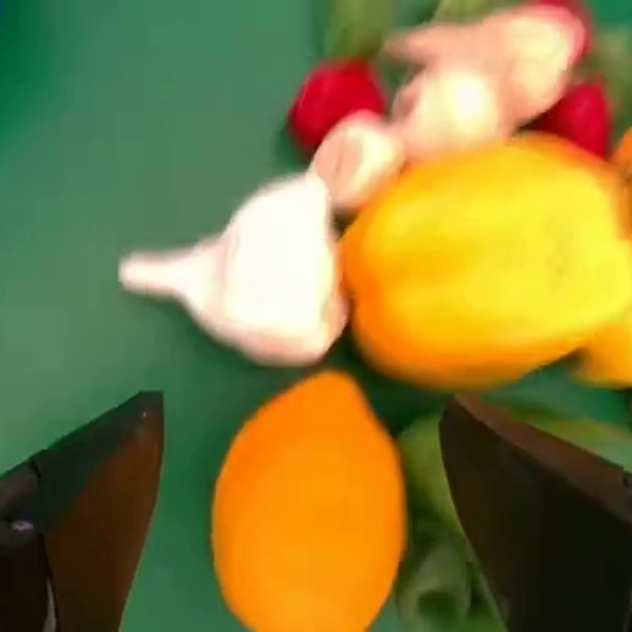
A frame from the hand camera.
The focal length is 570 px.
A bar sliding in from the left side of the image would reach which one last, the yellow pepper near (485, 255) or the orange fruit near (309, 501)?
The yellow pepper
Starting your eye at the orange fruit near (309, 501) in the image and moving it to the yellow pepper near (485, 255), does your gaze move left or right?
Right
